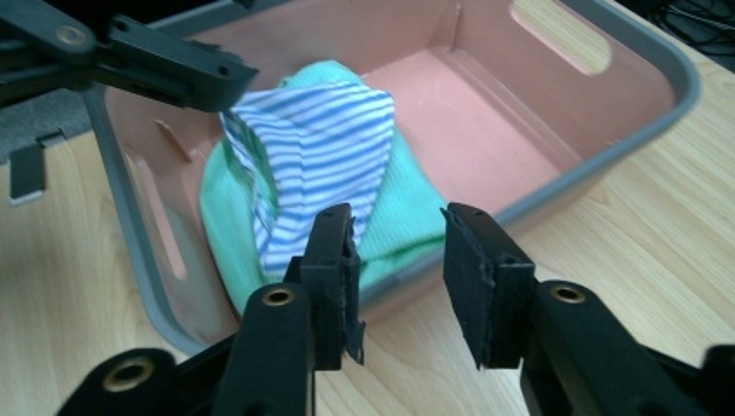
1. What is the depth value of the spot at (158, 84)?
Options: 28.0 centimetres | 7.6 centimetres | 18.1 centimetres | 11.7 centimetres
11.7 centimetres
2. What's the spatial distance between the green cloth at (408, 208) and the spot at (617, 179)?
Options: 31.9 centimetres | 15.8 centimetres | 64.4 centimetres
15.8 centimetres
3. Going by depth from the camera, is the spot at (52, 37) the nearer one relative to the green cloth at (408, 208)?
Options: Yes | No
Yes
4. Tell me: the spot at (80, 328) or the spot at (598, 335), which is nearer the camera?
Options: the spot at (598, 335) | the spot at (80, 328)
the spot at (598, 335)
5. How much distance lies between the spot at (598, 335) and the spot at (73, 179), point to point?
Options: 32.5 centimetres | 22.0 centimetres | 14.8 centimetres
32.5 centimetres
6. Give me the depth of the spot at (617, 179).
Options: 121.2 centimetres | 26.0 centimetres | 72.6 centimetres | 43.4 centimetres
26.0 centimetres
